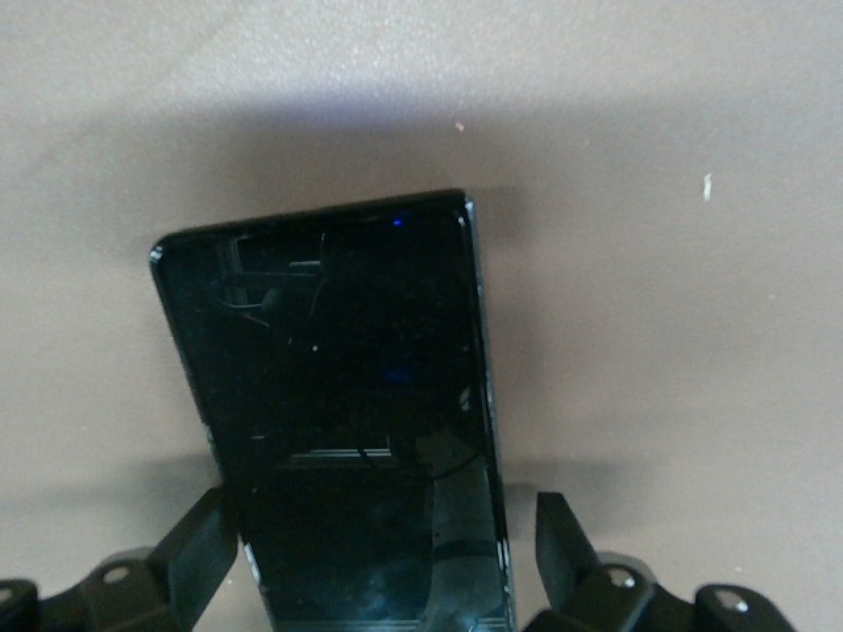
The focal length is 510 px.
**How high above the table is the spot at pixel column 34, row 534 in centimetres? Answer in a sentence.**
It's 0.0cm up.

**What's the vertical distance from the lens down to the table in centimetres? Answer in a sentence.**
It's 11.5cm up.

